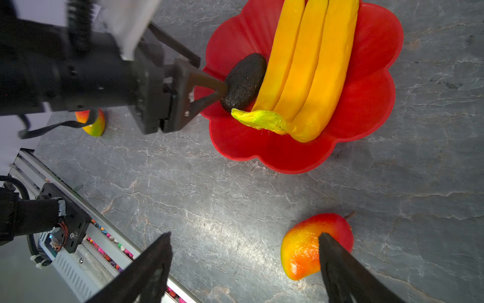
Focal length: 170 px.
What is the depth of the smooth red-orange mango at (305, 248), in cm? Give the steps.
Physical size ~ 8.1 cm
Edge pixels: (281, 263), (349, 224)
Size in the image = sqrt((349 - 281)**2 + (263 - 224)**2) = 78 px
Depth = focal length * physical size / size in the image = 170 * 8.1 / 78 = 17.7 cm
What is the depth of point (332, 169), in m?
0.218
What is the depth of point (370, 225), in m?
0.193
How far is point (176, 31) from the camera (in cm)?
38.4
